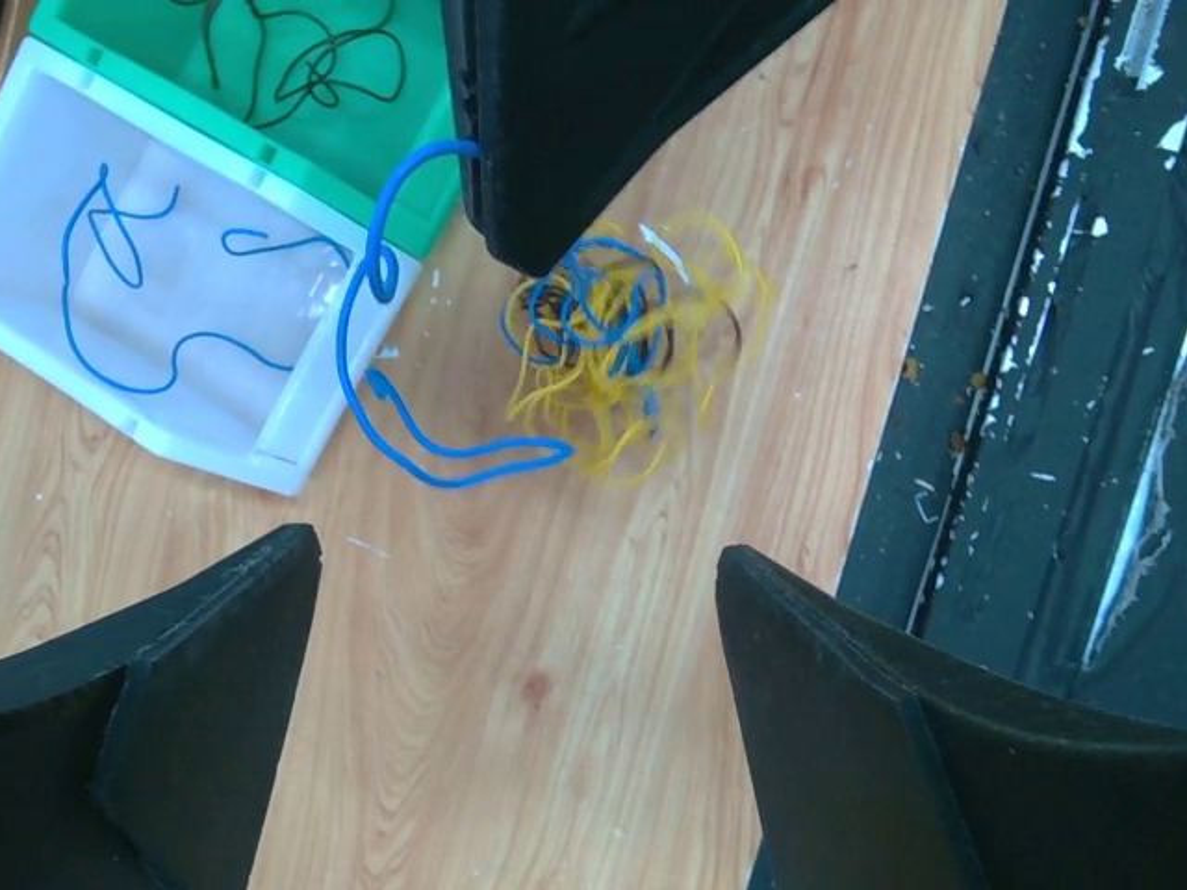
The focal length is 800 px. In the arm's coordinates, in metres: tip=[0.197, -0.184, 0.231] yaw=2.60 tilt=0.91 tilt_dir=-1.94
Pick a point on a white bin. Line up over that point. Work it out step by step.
White bin: pixel (190, 421)
Where the gripper would land: (623, 505)
Error right in the picture ≈ -0.183 m
Error up in the picture ≈ 0.034 m
Picture right, in the arm's axes = (cos(yaw), sin(yaw)) = (cos(2.60), sin(2.60)) = (-0.857, 0.516)
Picture up, in the arm's axes = (-sin(yaw), cos(yaw)) = (-0.516, -0.857)
Move = error right * picture right + error up * picture up = -0.183 * (-0.857, 0.516) + 0.034 * (-0.516, -0.857) = (0.139, -0.124) m
Goal = tip + move = (0.197, -0.184) + (0.139, -0.124) = (0.336, -0.308) m
Distance to move = sqrt(0.139^2 + (-0.124)^2) = 0.186 m
Lined up to begin with (within 0.02 m)? 0.186 >= 0.02, so no
